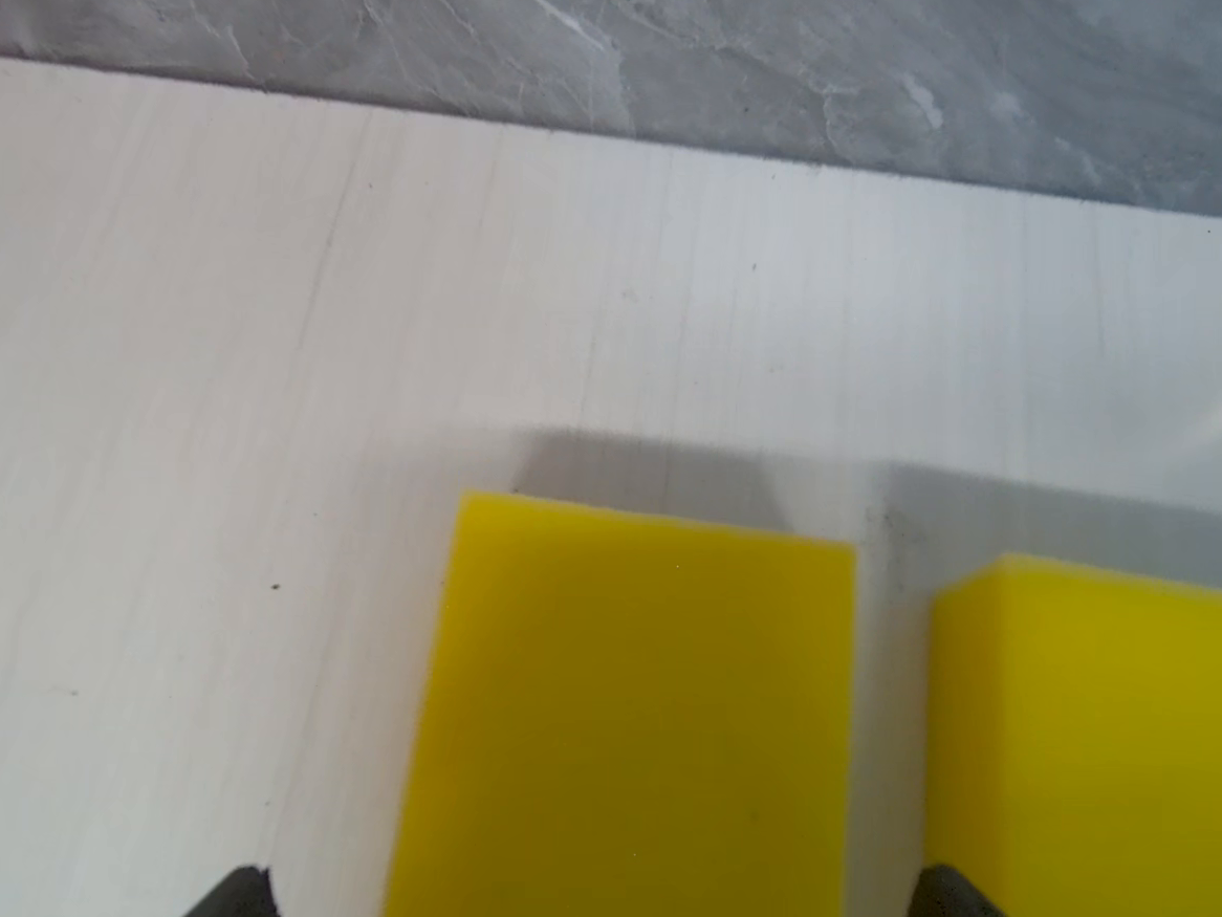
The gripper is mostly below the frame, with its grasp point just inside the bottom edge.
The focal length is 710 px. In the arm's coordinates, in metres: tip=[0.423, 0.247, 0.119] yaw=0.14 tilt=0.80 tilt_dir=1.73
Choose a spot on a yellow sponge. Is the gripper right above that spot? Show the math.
Yellow sponge: pixel (622, 784)
Going straight down, the gripper lands at: (597, 883)
Error right in the image ≈ 0.004 m
Error up in the image ≈ 0.013 m
Image right, in the arm's axes = (cos(yaw), sin(yaw)) = (cos(0.14), sin(0.14)) = (0.990, 0.140)
Image up, in the arm's axes = (-sin(yaw), cos(yaw)) = (-0.140, 0.990)
Move = error right × image right + error up × image up = 0.004 × (0.990, 0.140) + 0.013 × (-0.140, 0.990) = (0.002, 0.013) m
New position = tip + move = (0.423, 0.247) + (0.002, 0.013) = (0.425, 0.260) m
Length of the move = √(0.002² + 0.013²) = 0.013 m
Lined up (within 0.02 m)? 0.013 < 0.02, so yes
